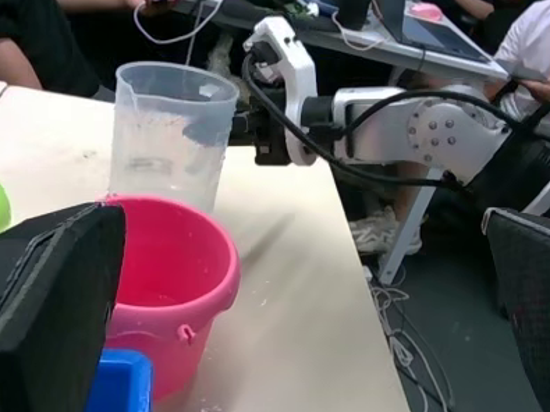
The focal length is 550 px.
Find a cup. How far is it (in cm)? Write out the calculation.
Location: (176, 110)
Endpoints: (115, 125), (226, 144)
Size in pixels = √((226 − 115)² + (144 − 125)²) = 113 px
Physical size ≈ 8.3 cm
Distance = focal length × physical size / size in pixels = 550 × 8.3 / 113 = 40.4 cm
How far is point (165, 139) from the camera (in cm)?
38.5
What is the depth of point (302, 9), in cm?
107.1
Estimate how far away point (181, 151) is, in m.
0.390
